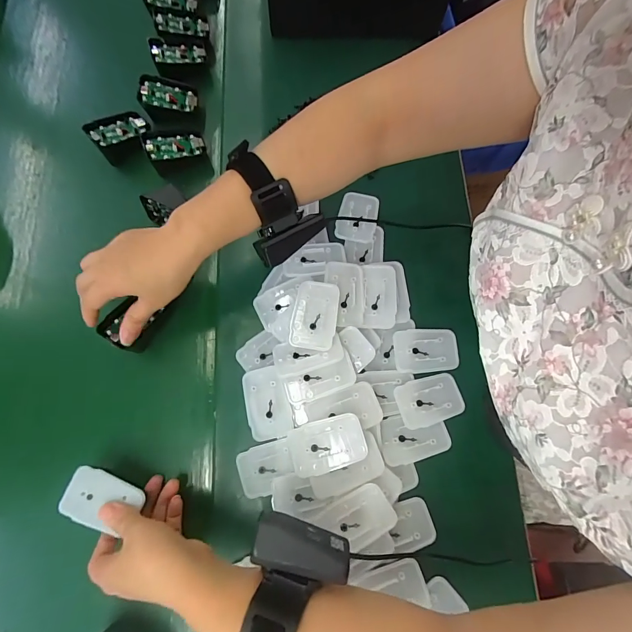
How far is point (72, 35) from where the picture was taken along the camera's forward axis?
1334 mm

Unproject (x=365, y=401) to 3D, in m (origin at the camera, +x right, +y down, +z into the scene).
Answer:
(0.048, 0.084, 0.351)

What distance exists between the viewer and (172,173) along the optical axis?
43.4 cm

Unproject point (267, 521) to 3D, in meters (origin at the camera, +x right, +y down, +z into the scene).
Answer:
(-0.036, 0.152, 0.265)

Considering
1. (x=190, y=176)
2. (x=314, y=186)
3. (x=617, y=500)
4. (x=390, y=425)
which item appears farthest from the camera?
(x=190, y=176)

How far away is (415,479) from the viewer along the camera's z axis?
349 mm

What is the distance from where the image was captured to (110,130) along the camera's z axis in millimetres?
436

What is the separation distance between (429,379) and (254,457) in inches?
7.58

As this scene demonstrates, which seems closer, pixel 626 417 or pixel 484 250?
pixel 626 417

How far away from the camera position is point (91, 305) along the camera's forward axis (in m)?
0.330

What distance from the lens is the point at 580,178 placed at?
0.208 metres

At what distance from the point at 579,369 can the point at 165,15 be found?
610mm

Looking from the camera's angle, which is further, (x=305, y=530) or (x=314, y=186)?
(x=314, y=186)

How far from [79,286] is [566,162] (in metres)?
0.396

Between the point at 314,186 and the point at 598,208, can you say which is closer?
the point at 598,208

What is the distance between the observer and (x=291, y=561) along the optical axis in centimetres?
25.0

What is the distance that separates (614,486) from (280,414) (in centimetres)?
25.7

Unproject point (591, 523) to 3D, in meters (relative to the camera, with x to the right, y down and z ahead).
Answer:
(0.145, 0.110, 0.190)

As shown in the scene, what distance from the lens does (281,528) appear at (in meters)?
0.264

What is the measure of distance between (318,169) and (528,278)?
0.598 feet

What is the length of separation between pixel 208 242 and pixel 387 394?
0.225 metres

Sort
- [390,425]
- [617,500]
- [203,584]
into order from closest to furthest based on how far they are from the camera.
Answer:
1. [617,500]
2. [203,584]
3. [390,425]

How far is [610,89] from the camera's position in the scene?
0.607ft
